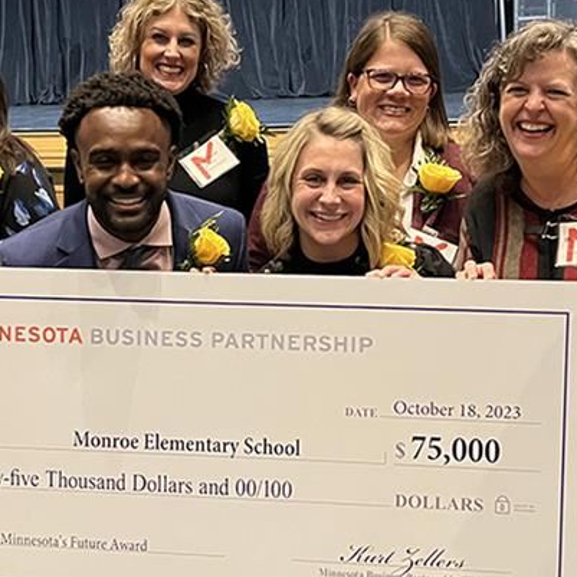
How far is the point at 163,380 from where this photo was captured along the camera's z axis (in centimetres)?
169

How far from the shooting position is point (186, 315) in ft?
5.47

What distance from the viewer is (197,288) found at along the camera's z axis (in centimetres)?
165

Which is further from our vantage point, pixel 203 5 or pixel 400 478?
pixel 203 5

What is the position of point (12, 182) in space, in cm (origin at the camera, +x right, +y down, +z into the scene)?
(-72, -28, 246)

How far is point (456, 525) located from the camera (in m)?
1.64

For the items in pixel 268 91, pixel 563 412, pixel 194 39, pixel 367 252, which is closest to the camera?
pixel 563 412

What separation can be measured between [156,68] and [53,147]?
299cm

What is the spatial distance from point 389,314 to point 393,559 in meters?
0.43

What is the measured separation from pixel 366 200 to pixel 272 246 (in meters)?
0.22

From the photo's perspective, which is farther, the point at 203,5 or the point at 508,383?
the point at 203,5

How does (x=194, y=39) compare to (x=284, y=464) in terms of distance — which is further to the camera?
(x=194, y=39)

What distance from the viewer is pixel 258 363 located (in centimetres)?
165

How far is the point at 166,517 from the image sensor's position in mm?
1712

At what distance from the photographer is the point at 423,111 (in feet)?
8.12

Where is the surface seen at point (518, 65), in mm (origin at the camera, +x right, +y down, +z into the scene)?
(487, -473, 2023)

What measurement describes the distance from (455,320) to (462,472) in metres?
0.26

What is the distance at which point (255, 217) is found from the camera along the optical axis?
2.15m

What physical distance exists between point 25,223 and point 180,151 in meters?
0.48

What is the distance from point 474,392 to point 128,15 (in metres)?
1.66

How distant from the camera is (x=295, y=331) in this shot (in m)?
1.64

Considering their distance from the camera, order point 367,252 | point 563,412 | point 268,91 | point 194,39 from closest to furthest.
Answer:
point 563,412 < point 367,252 < point 194,39 < point 268,91

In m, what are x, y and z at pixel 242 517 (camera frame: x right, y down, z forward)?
(-0.08, 0.40, 1.70)
